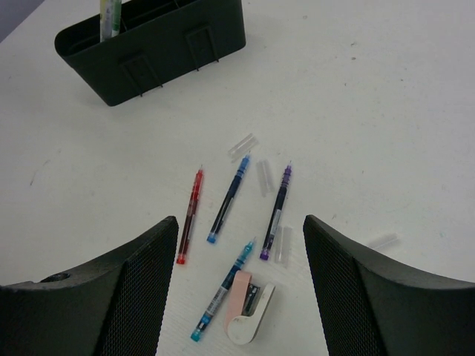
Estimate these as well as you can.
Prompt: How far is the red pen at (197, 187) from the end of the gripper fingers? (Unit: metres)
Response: Roughly 0.217 m

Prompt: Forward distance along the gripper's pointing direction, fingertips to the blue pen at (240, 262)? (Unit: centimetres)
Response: Roughly 5.4 cm

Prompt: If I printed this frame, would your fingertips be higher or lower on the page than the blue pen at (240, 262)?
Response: Higher

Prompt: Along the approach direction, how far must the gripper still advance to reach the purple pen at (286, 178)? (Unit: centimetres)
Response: Roughly 14.5 cm

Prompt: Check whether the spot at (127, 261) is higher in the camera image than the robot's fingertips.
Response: No

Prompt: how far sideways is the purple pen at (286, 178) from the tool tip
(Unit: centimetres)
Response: Right: 5.2 cm

